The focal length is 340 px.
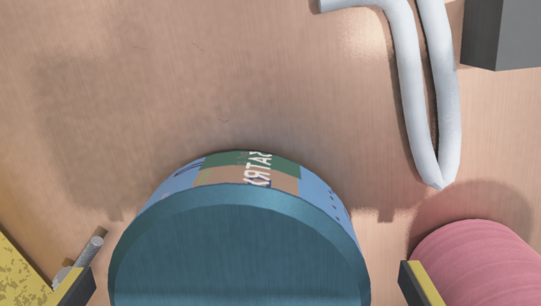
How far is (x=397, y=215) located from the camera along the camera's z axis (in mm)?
132

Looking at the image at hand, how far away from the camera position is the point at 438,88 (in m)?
0.109

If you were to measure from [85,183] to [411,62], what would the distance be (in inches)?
4.90

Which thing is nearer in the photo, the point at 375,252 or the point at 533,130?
the point at 533,130

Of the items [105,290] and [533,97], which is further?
[105,290]

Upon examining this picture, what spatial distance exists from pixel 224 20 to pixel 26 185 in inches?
3.96

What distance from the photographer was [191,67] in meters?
0.115

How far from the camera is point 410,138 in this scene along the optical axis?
116 millimetres

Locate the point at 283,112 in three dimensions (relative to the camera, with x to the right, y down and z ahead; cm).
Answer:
(0.5, -1.4, 11.9)

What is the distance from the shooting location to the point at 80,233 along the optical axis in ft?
0.459

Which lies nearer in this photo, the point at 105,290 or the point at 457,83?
the point at 457,83

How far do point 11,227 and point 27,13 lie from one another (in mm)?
86

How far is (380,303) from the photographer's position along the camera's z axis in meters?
0.148

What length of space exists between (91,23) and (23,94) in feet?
0.122

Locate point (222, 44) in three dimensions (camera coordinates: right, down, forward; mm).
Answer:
(-16, -36, 112)

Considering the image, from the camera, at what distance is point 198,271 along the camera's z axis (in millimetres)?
101

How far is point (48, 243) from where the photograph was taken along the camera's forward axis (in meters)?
0.142
